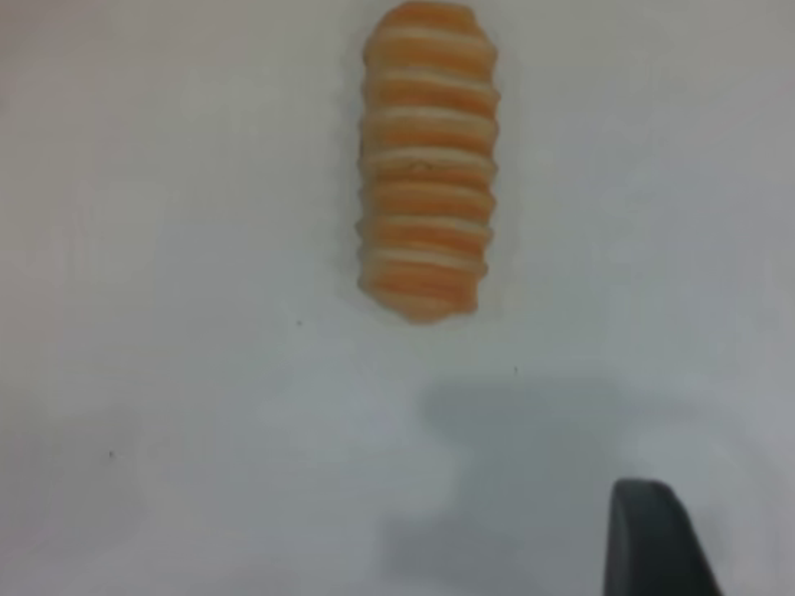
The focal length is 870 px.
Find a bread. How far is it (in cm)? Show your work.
Position in the image: (427, 196)
Edges: (359, 158), (495, 164)
Apparent size = √((495 − 359)² + (164 − 158)²) = 136 px
Actual size ≈ 6.2 cm
Depth = focal length × actual size / apparent size = 870 × 6.2 / 136 = 39.7 cm
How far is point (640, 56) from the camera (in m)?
0.439
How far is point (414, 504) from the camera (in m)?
0.410
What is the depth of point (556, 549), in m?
0.413
